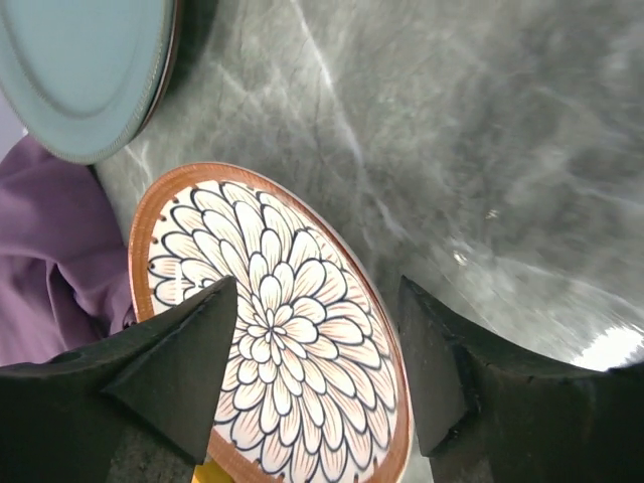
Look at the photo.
The gap from the gripper tips to the brown-patterned plate at pixel (314, 408) is around 10.8 cm.
The off-center distance of the teal plate at pixel (84, 62) from the gripper centerline is 15.5 cm left.
The teal plate at pixel (84, 62) lies ahead of the gripper tips, along the gripper axis, by 16.7 cm.
